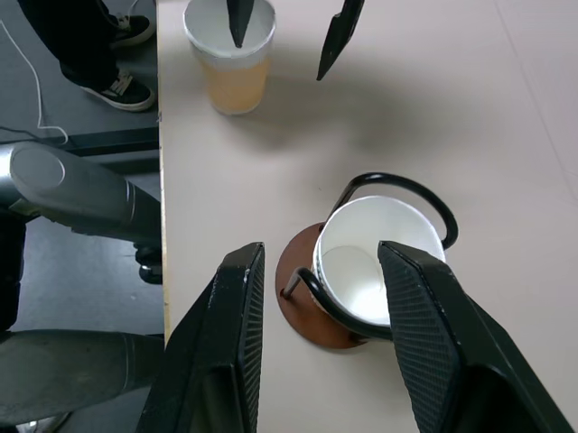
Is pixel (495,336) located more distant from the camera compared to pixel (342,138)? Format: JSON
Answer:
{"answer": false}
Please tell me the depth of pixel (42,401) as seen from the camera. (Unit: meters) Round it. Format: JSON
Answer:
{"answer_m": 0.36}
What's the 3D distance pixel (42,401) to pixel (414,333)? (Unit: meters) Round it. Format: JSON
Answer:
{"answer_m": 0.43}
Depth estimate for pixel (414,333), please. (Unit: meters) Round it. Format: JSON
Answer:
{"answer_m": 0.08}
